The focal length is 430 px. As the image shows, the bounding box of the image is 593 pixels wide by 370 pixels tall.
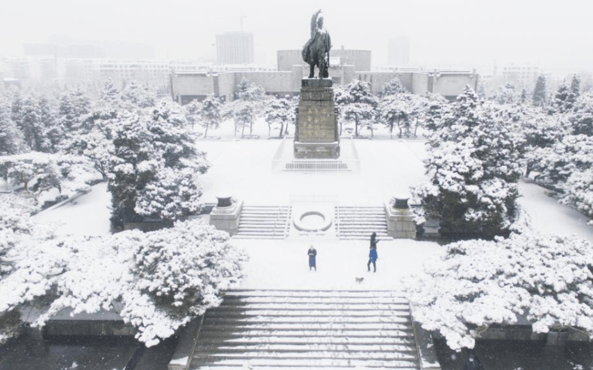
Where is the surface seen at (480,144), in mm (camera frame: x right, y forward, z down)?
(7596, 17403, -1692)

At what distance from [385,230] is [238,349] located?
8.26 m

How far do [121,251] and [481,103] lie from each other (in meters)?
16.9

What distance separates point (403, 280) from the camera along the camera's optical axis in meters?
12.0

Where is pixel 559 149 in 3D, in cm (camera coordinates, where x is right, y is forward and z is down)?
(1349, 2141, -183)

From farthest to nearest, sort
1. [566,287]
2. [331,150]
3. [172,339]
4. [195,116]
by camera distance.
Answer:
1. [195,116]
2. [331,150]
3. [172,339]
4. [566,287]

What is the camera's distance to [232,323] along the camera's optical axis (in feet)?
41.2

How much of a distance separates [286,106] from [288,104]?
0.85 m

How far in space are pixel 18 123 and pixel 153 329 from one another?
97.4 feet

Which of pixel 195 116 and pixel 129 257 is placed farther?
pixel 195 116

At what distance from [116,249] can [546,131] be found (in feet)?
77.7

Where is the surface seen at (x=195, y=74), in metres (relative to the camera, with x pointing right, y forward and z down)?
(-13.33, 59.03, -14.66)

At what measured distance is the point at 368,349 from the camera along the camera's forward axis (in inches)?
450

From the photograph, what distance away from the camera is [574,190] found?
17.8 m

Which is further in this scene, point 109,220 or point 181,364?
point 109,220

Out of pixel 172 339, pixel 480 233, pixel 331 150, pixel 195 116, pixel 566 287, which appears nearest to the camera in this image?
pixel 566 287

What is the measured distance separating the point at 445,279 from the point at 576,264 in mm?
3365

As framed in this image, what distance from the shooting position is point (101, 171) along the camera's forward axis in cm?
2647

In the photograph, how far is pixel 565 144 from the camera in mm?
21099

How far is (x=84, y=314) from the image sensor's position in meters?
13.1

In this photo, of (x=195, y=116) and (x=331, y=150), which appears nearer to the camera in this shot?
(x=331, y=150)

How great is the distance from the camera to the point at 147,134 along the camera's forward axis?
1897 centimetres

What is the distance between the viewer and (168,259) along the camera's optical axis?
38.4 ft
